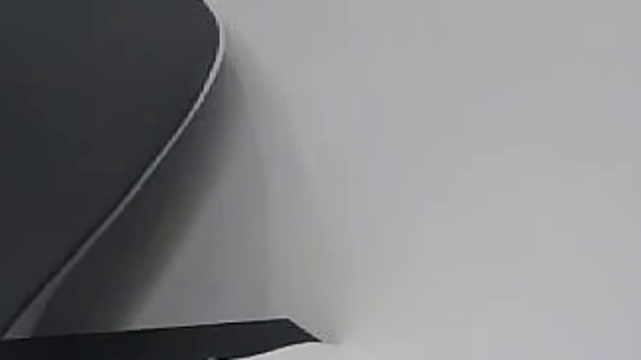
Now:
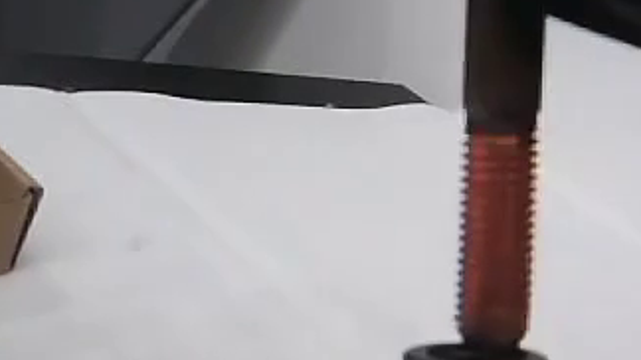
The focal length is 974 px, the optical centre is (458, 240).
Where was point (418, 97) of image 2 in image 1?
[306, 334]
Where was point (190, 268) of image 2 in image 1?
out of view
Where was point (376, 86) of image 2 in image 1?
[261, 325]
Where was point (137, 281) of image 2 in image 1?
out of view
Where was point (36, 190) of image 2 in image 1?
out of view
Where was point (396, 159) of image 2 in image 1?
out of view
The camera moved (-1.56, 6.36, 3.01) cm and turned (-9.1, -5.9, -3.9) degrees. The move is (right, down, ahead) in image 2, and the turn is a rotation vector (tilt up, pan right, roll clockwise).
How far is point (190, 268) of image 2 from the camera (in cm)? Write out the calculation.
Same point in image 1: out of view, so can't triangulate
Depth ≈ 46.5 cm
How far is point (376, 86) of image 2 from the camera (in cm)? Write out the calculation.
Same point in image 1: (261, 325)
Lens distortion: small
With the camera's turn undone = (261, 325) rotated by (9.1, 5.9, 3.9) degrees = (364, 160)
Disparity in y = 160 - 86 = 74 px
Pixels from centre = 160 - 240 = -80 px
Depth = (focal length · move down - pixels from centre · move ahead) / disparity = (974 · 6.36 - (-80) · 3.01) / 74 = (6194.64 - (-240.8)) / 74 = 6435.44 / 74 = 87.0 cm
